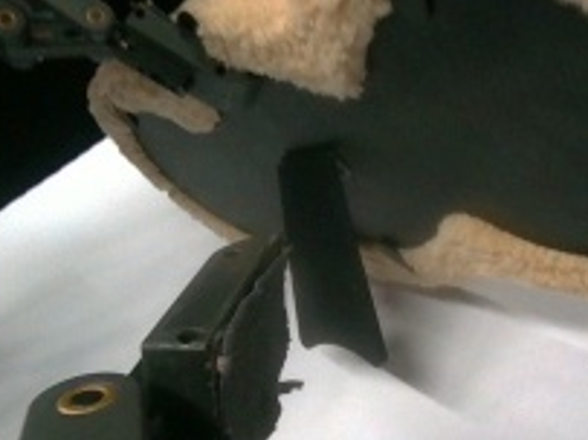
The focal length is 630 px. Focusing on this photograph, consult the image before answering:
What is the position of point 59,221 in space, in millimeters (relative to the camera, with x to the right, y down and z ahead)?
(-178, 2, 515)

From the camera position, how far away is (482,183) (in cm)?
17.1

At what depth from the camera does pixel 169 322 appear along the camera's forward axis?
0.078m

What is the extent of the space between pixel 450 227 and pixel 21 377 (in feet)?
0.888

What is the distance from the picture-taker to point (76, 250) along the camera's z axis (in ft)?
1.509

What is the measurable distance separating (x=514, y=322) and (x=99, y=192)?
386 millimetres

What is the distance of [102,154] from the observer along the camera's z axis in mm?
596

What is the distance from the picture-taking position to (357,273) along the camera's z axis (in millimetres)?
217

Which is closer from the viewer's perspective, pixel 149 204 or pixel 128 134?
pixel 128 134

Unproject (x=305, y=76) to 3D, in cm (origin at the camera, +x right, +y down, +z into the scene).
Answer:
(0.4, -3.6, 16.2)

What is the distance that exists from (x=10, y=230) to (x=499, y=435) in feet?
1.522

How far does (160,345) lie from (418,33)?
0.321ft

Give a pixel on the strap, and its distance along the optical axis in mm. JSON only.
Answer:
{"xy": [331, 256], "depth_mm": 217}

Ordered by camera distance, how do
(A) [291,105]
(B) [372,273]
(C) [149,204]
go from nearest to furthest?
1. (A) [291,105]
2. (B) [372,273]
3. (C) [149,204]

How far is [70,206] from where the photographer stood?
530 millimetres

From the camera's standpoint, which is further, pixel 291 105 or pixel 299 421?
pixel 299 421

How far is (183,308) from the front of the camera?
0.082 meters

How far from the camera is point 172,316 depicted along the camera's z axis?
80 millimetres
